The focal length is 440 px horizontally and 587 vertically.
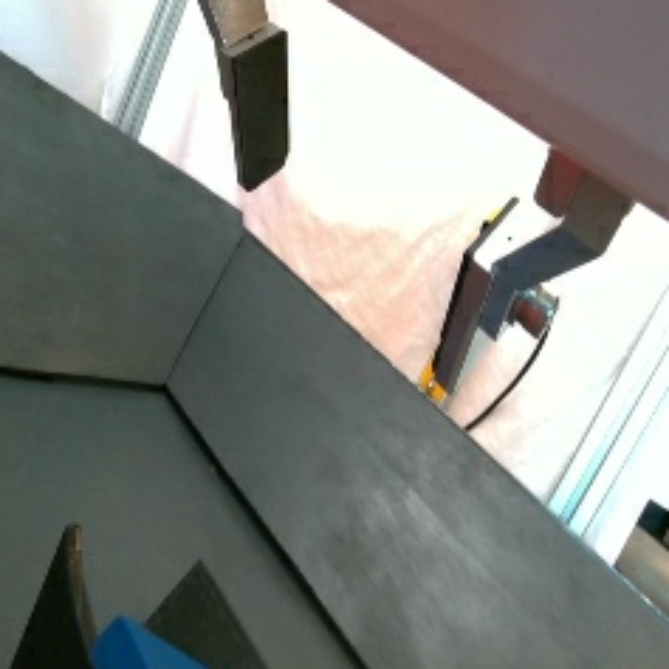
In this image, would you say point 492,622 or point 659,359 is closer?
point 492,622

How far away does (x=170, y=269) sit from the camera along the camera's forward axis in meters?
0.502

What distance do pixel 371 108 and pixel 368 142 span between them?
1.57 inches

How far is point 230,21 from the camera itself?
4.90 inches

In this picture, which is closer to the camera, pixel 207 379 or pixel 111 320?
pixel 111 320

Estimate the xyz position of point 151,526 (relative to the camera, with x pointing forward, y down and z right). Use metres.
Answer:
(0.325, 0.109, -0.138)

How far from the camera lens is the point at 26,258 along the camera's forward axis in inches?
14.36

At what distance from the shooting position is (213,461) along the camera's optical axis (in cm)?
44.2

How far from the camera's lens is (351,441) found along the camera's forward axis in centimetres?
44.8

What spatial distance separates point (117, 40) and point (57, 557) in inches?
40.15

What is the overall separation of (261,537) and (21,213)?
297 millimetres

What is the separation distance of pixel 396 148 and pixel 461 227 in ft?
0.422

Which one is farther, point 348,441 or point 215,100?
point 215,100

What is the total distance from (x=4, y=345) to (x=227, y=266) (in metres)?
0.283

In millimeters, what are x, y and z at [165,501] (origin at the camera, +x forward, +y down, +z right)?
(355, 102, -138)

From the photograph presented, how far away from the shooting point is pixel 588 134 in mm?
69

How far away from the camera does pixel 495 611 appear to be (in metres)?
0.367

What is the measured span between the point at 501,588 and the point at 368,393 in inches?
7.37

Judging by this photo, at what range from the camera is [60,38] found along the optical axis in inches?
34.21

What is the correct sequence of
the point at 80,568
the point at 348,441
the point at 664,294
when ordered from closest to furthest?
1. the point at 80,568
2. the point at 348,441
3. the point at 664,294

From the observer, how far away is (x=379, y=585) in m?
0.373

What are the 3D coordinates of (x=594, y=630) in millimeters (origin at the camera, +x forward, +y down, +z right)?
(364, 183, 213)

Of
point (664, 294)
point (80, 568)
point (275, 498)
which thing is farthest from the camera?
point (664, 294)
